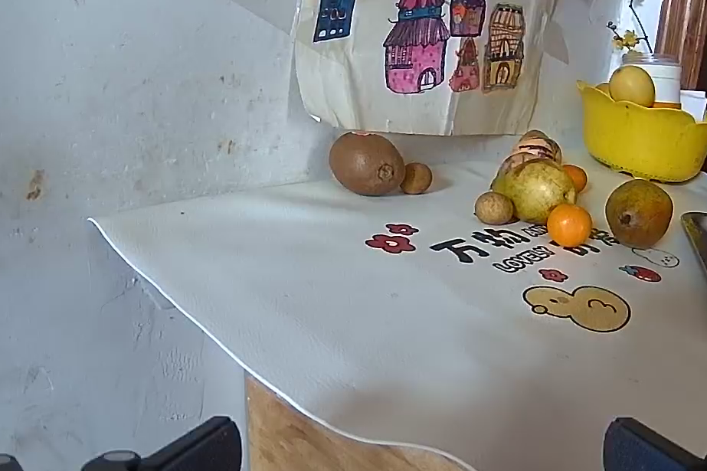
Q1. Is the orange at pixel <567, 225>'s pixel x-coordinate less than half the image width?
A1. no

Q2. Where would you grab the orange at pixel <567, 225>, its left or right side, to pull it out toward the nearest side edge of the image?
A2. right

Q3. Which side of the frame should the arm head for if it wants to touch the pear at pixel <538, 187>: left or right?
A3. right

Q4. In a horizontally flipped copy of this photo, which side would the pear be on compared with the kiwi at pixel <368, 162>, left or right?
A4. left

